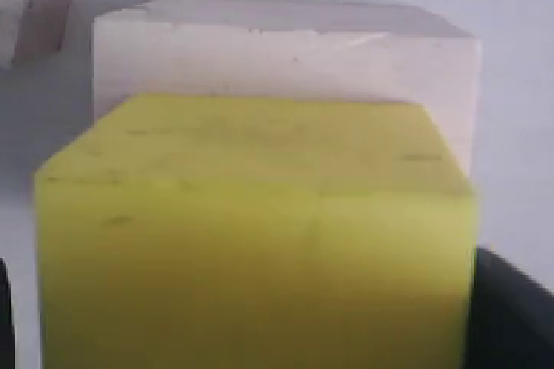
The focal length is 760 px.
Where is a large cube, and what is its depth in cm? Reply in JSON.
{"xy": [256, 262], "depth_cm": 9.9}
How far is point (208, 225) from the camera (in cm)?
9.9
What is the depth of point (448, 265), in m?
0.096
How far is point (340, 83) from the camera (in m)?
0.160
